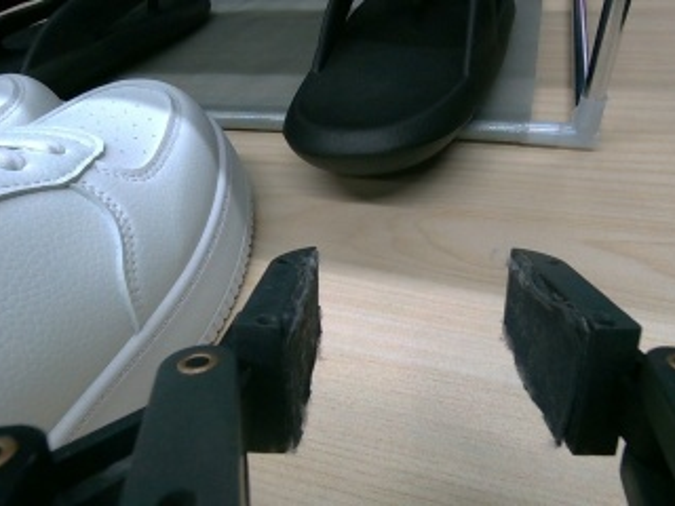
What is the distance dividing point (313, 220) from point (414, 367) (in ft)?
0.295

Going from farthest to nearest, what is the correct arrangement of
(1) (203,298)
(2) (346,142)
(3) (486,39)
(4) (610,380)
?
(3) (486,39) → (2) (346,142) → (1) (203,298) → (4) (610,380)

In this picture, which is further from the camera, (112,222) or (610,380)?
(112,222)

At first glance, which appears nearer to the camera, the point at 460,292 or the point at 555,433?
the point at 555,433

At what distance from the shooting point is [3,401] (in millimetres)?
110

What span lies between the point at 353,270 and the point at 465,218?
56 millimetres

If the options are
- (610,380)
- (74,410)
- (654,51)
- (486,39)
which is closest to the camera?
(610,380)

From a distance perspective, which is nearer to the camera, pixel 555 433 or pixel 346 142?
pixel 555 433

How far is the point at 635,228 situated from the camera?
0.178 m

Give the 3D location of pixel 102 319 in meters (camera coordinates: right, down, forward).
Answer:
(-0.066, 0.019, 0.134)

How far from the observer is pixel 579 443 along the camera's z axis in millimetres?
71

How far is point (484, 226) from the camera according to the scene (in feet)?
0.635

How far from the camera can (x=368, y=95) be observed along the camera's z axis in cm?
21.1

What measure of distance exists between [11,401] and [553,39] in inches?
13.84

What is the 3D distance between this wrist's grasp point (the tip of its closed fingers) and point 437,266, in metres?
0.075

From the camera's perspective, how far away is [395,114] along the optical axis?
0.193 meters

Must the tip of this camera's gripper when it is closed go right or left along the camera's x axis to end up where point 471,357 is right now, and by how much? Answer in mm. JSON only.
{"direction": "right", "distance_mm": 28}

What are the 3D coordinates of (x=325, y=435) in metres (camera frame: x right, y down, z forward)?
(-0.003, 0.057, 0.143)

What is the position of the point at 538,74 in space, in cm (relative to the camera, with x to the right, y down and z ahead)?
(12.6, -11.1, 27.5)

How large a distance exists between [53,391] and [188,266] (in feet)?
0.185

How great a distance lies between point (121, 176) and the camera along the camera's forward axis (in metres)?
0.157

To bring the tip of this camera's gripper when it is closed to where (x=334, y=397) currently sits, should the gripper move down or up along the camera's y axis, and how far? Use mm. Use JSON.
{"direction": "down", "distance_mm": 41}

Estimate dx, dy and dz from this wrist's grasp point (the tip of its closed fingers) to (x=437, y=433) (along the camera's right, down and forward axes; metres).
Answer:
(0.013, 0.048, 0.025)

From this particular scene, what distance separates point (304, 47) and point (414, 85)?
17.4 cm

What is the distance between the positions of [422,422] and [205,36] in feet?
1.272

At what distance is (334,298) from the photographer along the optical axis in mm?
180

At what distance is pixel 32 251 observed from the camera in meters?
0.124
